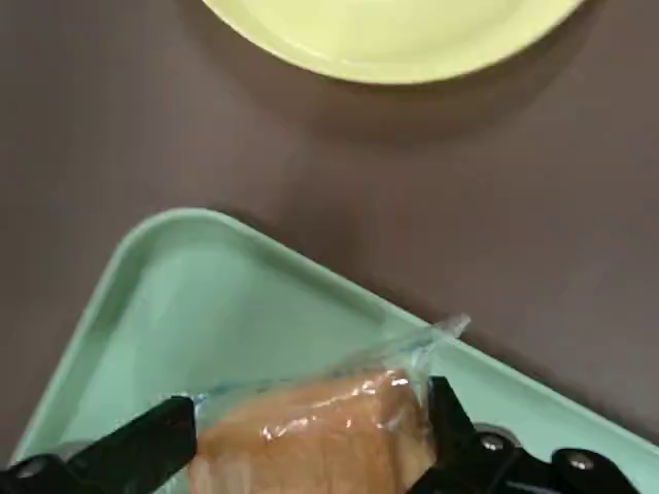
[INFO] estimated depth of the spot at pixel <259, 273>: 165 mm.
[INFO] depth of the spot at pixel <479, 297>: 169 mm.
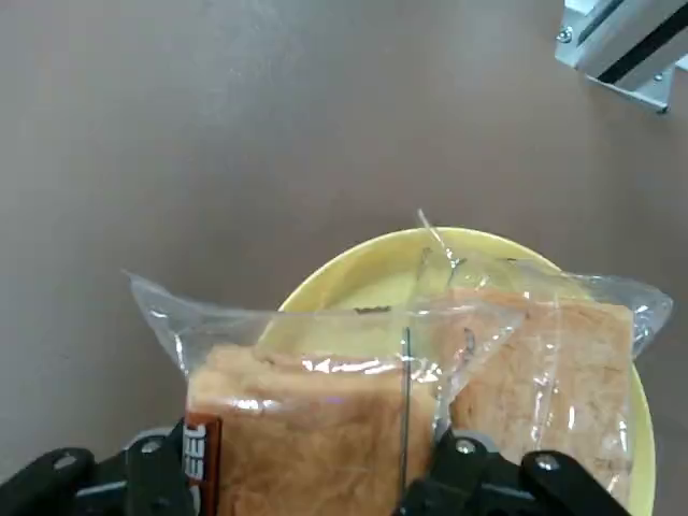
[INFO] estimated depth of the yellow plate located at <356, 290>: 195 mm.
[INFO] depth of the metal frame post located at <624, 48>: 213 mm.
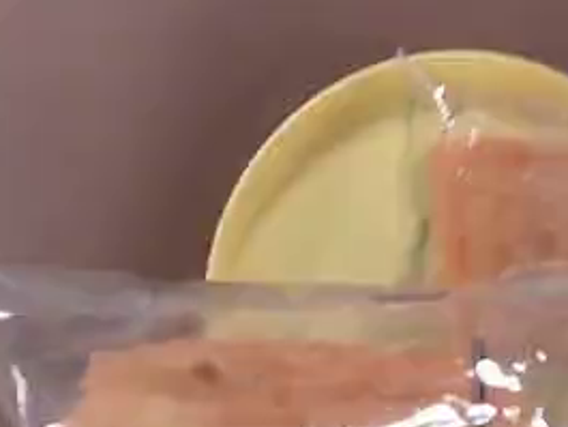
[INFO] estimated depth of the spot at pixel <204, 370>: 127 mm.
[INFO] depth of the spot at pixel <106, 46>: 318 mm.
